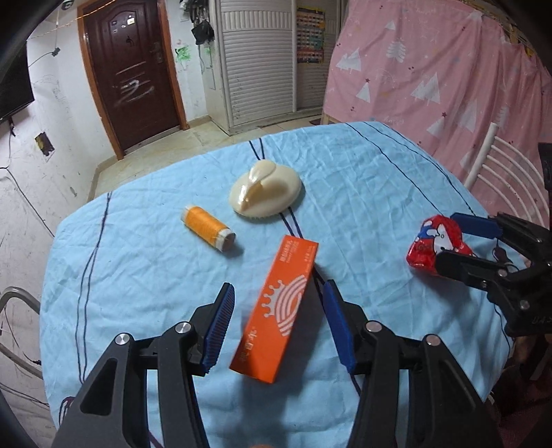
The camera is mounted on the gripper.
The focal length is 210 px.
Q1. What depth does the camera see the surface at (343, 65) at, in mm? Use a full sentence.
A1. The distance between the lens and the surface at (343, 65) is 1130 millimeters.

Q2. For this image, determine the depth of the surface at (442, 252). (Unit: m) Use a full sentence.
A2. In this image, the depth of the surface at (442, 252) is roughly 0.104 meters.

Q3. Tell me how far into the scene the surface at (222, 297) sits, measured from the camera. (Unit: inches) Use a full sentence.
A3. From the viewpoint of this photo, the surface at (222, 297) is 4.0 inches away.

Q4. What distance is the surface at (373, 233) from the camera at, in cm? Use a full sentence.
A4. Relative to the camera, the surface at (373, 233) sits at a depth of 17.0 centimeters.

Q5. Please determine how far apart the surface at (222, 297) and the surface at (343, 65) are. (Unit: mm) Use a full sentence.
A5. From the surface at (222, 297) to the surface at (343, 65) it is 1718 millimeters.

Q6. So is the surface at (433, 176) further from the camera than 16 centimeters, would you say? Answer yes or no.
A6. Yes.

